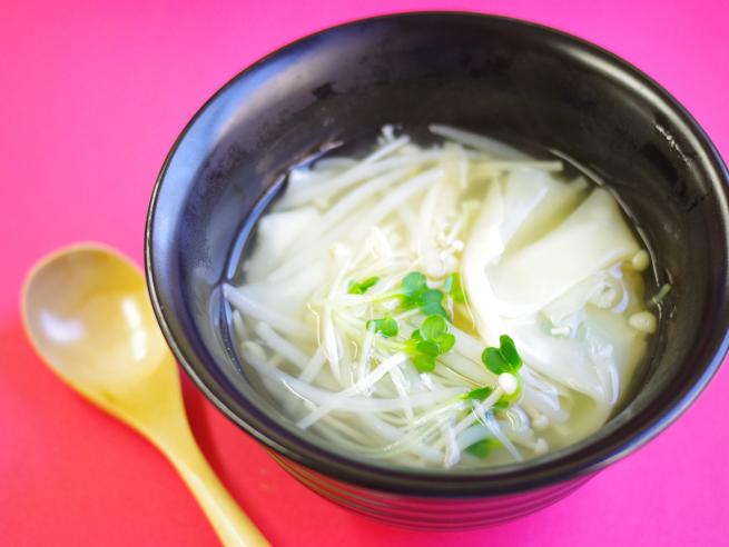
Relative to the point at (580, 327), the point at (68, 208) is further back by 3.0 inches.
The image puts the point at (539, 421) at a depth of 11.1 inches.
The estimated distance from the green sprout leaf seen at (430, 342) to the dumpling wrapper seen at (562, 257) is 1.8 inches.
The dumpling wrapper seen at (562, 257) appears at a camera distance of 12.0 inches.
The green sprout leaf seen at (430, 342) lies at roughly 11.2 inches from the camera.
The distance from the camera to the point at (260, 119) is 12.3 inches.
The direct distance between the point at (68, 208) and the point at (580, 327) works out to 6.6 inches.
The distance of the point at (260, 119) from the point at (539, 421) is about 4.2 inches.
